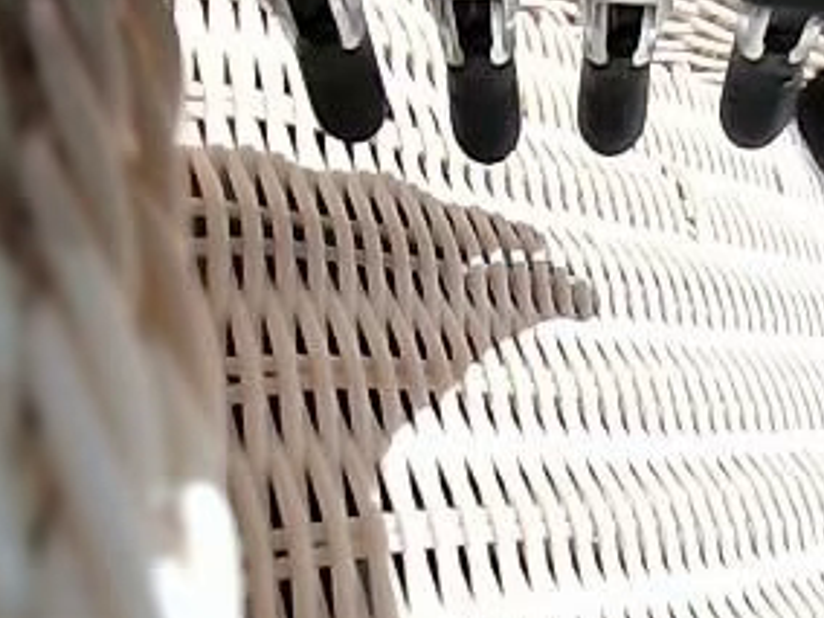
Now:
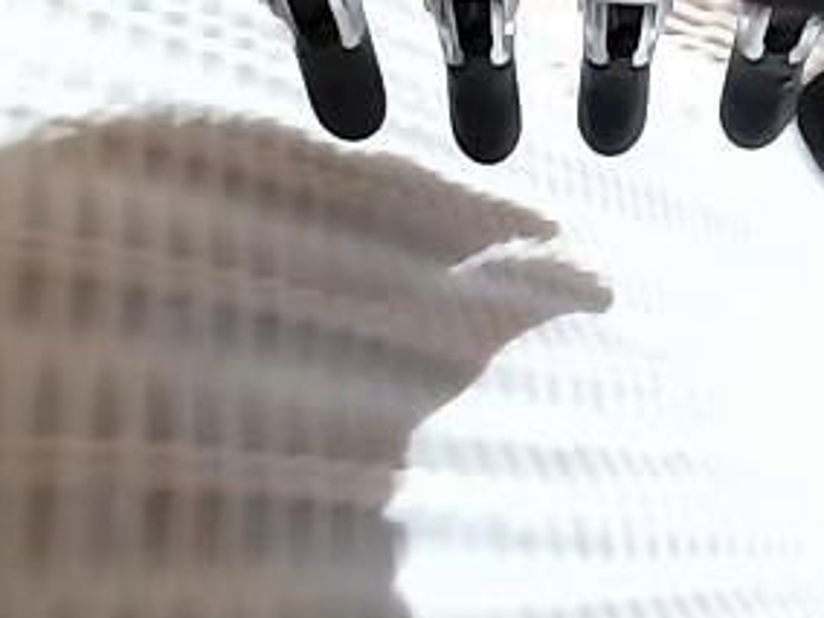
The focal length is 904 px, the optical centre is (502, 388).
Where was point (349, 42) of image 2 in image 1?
on the gripper
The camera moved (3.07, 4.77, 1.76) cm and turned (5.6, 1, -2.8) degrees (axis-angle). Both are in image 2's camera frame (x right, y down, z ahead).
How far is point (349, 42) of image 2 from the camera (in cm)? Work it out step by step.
Match in image 1: it moves with the camera, so can't triangulate
Depth by eye ≈ 12.8 cm
